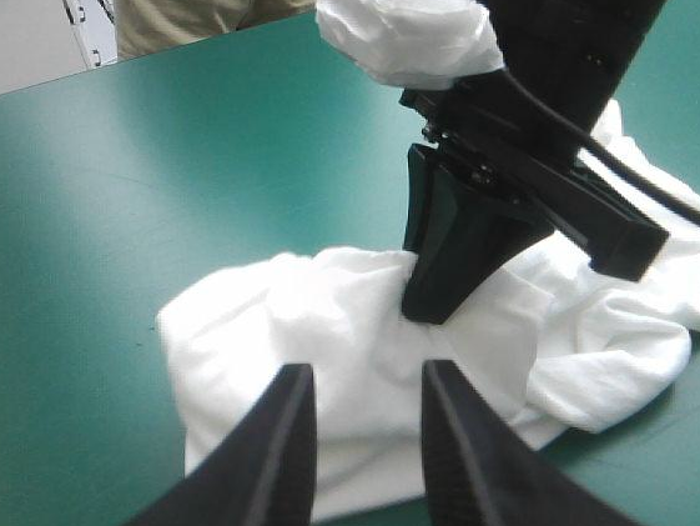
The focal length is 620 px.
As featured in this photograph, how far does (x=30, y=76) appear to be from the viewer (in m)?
1.910

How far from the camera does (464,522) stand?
0.080 m

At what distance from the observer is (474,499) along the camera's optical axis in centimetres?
7.3

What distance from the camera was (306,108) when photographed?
58.7cm

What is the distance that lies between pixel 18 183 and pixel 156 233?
0.156m

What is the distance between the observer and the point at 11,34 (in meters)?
1.819

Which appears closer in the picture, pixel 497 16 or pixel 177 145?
pixel 497 16

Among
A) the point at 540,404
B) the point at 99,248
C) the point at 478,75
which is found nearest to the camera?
the point at 478,75

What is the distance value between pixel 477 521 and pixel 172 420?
11.59 inches

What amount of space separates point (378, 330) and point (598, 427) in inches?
5.07

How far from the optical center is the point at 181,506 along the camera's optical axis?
7.3 cm

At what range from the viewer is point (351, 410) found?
0.852 ft

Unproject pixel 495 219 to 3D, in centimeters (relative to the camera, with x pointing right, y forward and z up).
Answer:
(5.5, 23.1, 1.7)

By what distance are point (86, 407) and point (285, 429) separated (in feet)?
0.975

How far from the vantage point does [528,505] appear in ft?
0.234

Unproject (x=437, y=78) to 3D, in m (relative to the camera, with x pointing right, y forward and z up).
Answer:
(0.030, 0.208, 0.063)

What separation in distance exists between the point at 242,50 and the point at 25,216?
1.050 ft

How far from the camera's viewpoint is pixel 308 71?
644 millimetres

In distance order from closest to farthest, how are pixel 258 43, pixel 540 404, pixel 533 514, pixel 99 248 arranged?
pixel 533 514
pixel 540 404
pixel 99 248
pixel 258 43

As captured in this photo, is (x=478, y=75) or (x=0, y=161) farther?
(x=0, y=161)

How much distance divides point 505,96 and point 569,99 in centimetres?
2.5

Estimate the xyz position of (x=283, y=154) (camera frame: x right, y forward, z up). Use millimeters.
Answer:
(-57, 530, 94)

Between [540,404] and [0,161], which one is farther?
[0,161]
